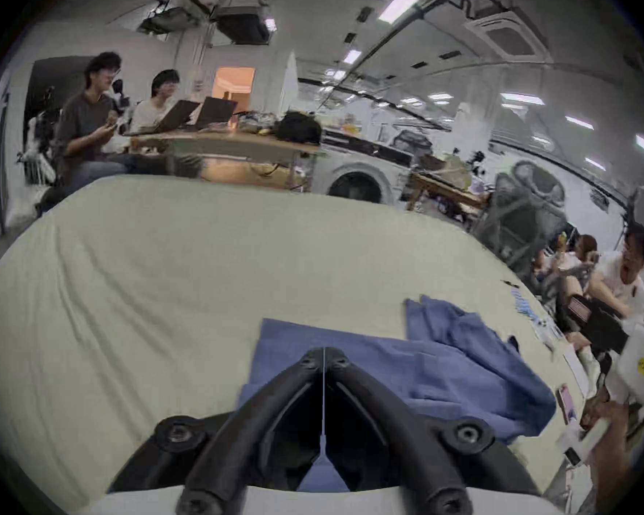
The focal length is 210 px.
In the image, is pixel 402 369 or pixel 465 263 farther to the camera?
pixel 465 263

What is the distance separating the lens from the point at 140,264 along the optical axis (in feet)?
0.927

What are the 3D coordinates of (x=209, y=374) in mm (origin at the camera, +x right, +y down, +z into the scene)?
(-129, 134, 190)

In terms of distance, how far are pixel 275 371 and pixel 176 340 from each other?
0.135 m

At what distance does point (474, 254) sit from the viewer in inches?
28.62

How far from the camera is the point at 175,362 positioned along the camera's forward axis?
185 mm

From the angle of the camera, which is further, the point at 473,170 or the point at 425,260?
the point at 473,170

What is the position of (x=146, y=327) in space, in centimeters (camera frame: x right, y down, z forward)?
(-23.6, 9.4, 20.2)

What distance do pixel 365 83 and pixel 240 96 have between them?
14.954ft

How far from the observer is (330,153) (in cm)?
105.0

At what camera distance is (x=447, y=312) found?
0.347 meters

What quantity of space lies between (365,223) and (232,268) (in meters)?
0.477

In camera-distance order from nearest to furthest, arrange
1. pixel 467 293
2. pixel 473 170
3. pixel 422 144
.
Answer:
pixel 467 293 → pixel 422 144 → pixel 473 170

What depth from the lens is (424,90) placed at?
5.538 m

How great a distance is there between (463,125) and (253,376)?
23.694 feet

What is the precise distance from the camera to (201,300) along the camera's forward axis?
27.1 cm

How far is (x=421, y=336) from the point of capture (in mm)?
303

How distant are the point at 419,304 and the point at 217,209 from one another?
1.845ft

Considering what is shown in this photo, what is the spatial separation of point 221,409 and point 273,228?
41.1 cm

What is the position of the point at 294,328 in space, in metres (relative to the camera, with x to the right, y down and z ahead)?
(-0.037, 0.097, 0.268)

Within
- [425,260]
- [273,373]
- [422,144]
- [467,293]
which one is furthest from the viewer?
[422,144]

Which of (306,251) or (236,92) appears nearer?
(306,251)

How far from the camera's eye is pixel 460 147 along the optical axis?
4.622 metres
